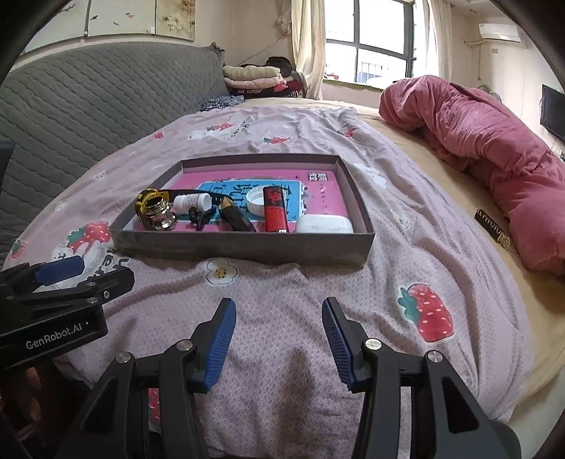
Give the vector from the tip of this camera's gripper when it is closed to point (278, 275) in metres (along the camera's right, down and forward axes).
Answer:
(-0.003, -0.010, 0.074)

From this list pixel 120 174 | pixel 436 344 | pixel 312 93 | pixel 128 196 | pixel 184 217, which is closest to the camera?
pixel 436 344

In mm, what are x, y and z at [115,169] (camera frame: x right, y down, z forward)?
(-455, -215, 439)

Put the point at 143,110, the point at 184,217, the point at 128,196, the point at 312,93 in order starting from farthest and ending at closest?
the point at 312,93, the point at 143,110, the point at 128,196, the point at 184,217

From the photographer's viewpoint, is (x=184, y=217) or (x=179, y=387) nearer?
(x=179, y=387)

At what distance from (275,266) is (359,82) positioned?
3707 mm

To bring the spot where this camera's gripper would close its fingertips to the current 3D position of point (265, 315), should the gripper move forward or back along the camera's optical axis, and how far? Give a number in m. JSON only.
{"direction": "forward", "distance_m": 0.045}

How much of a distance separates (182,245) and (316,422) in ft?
0.65

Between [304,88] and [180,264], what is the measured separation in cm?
260.8

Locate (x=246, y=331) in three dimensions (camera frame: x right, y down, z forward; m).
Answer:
(-0.027, 0.066, 0.160)

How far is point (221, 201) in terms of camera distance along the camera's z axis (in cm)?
25.4

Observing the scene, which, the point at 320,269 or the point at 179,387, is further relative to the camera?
the point at 320,269

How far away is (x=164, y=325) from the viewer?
16.1 cm

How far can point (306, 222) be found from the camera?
8.35 inches

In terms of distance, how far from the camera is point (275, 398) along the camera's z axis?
0.399 feet

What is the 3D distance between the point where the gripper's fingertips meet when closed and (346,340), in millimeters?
55

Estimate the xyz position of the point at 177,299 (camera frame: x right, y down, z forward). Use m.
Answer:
(-0.096, 0.048, 0.183)

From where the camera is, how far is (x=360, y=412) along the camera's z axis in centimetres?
10.9

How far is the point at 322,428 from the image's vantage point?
0.351ft

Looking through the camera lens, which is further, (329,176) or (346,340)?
(329,176)

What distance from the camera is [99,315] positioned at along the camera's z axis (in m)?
0.08

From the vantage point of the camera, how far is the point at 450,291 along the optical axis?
0.18m

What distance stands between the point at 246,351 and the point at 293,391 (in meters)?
0.04

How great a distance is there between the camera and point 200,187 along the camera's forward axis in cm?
33.4

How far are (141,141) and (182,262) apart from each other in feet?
2.31

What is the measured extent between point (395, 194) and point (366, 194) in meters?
0.07

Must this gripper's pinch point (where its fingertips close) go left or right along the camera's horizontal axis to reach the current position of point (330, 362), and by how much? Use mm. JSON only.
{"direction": "right", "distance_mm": 35}
